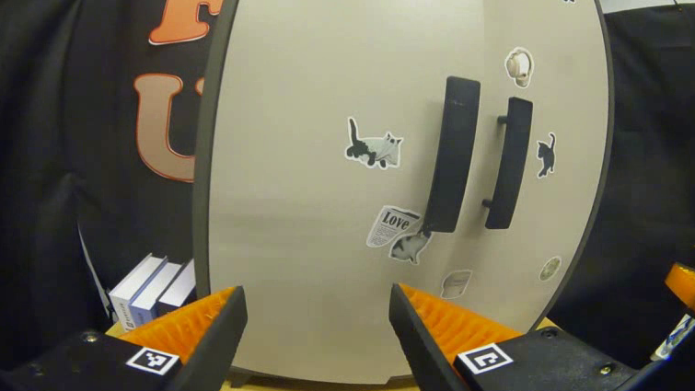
Which is nearer to us in this shot, point (295, 317) or point (124, 78)?

It's point (295, 317).

Estimate depth: point (320, 69).

I'd estimate 243 millimetres.

Checking: how far is point (186, 95) from my camera right now?

It's roughly 637 millimetres from the lens.

I want the one farther from the camera, point (108, 325) or point (277, 231).

It's point (108, 325).

